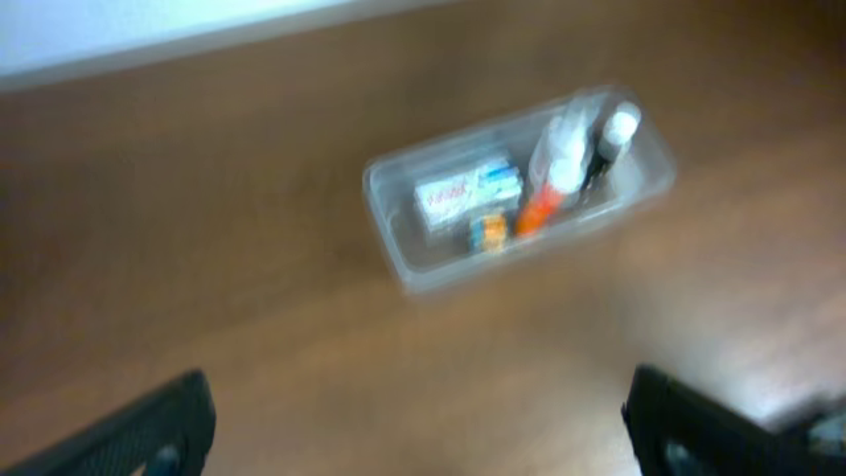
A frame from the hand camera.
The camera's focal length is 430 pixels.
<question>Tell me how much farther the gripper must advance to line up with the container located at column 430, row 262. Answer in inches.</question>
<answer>~15.0 inches</answer>
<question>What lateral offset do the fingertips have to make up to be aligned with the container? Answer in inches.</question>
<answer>right: 0.3 inches</answer>
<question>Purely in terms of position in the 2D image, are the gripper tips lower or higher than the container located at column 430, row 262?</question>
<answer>lower</answer>
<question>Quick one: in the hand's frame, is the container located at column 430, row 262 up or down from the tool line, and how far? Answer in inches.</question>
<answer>down: 7.1 inches</answer>
